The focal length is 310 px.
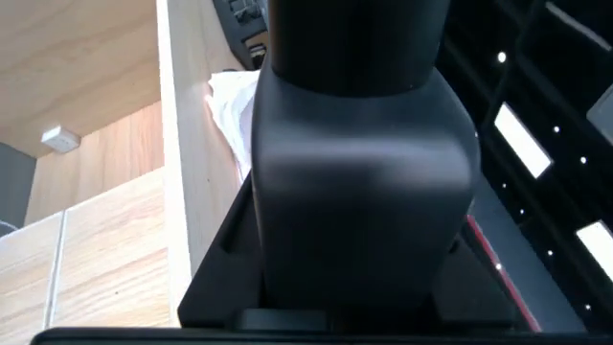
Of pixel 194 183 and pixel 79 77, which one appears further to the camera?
pixel 79 77

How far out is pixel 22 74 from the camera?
3.239 feet

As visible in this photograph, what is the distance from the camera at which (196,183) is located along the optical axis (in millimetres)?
340

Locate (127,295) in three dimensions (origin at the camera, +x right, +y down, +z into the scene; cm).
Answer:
(-14.9, 10.4, 26.3)

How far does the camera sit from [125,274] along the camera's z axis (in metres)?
0.273

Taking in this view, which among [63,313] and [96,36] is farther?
[96,36]

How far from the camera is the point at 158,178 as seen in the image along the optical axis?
31.2 centimetres

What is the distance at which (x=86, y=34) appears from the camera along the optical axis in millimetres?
947

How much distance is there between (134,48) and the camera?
1.015 metres

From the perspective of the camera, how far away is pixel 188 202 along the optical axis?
0.306 m

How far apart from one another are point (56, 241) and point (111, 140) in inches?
41.58

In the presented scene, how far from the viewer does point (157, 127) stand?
3.801ft

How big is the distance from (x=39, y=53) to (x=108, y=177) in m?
0.437

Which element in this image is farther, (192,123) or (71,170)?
(71,170)

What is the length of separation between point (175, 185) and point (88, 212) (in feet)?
0.349

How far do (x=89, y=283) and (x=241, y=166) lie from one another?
24.9 cm

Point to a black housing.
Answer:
(354,172)

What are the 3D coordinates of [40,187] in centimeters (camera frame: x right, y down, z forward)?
(-102.7, 5.7, 121.0)
